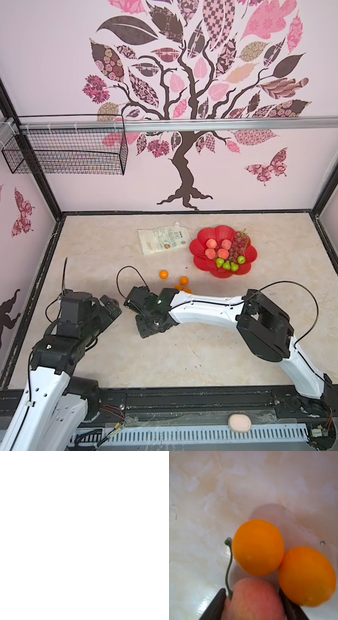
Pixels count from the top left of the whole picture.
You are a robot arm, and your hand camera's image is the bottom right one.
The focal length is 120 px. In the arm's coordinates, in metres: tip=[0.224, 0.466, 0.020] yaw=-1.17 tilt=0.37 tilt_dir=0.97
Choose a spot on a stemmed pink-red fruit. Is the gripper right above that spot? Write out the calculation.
Stemmed pink-red fruit: pixel (253, 609)
Going straight down, the gripper lands at: (252, 594)
Offset right in the picture ≈ 0.006 m
Offset up in the picture ≈ 0.011 m (measured in the arm's xy plane; from this camera angle, the point appears below the landing spot)
Picture right, in the arm's axes = (cos(yaw), sin(yaw)) = (cos(-1.17), sin(-1.17)) = (0.390, -0.921)
Picture up, in the arm's axes = (-sin(yaw), cos(yaw)) = (0.921, 0.390)
Move = offset right · picture right + offset up · picture up = 0.006 · (0.390, -0.921) + 0.011 · (0.921, 0.390) = (0.012, -0.001) m
New position = tip + move = (0.224, 0.466) + (0.012, -0.001) = (0.236, 0.465) m
Length of the move = √(0.012² + (-0.001)²) = 0.012 m
Lined up (within 0.02 m)? 0.012 < 0.02, so yes
